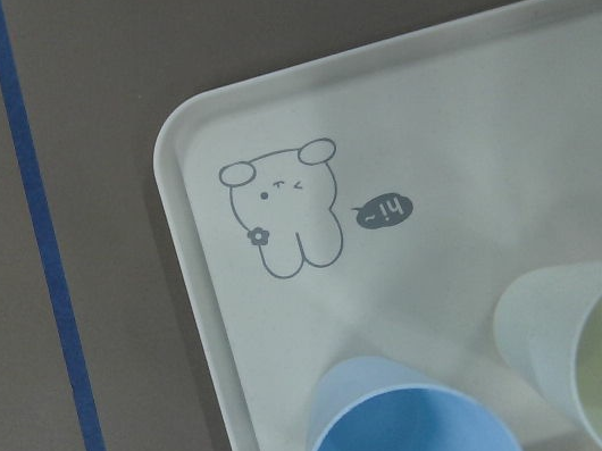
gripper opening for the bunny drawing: 5 cm
